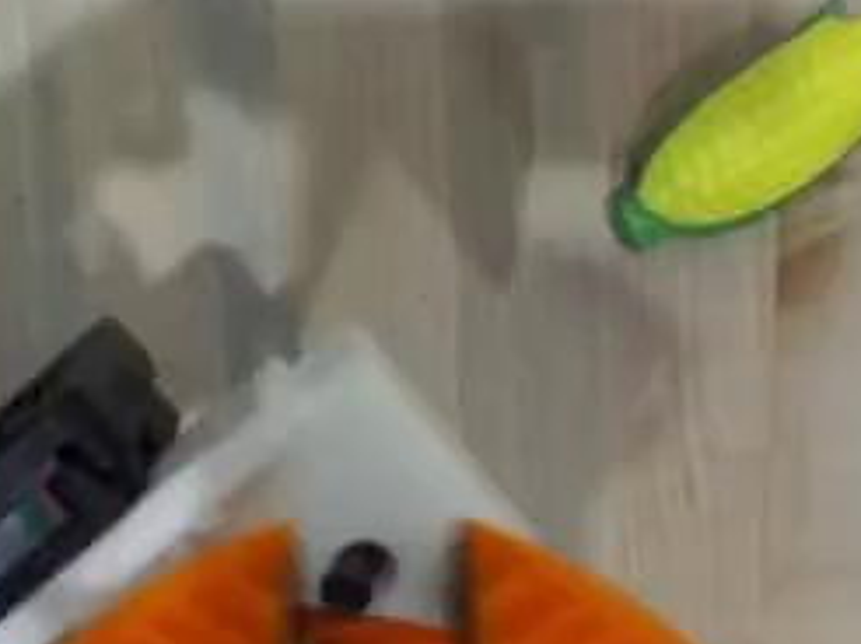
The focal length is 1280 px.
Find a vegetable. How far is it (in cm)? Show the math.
Location: (785, 117)
Opposite edges: (736, 71), (813, 183)
Size in pixels = √((813 − 736)² + (183 − 71)²) = 136 px
Actual size ≈ 3.5 cm
Distance from the camera = focal length × actual size ÷ size in pixels = 1280 × 3.5 ÷ 136 = 32.9 cm
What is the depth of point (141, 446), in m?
0.199
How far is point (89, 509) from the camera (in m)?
0.183
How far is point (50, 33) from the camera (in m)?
0.345
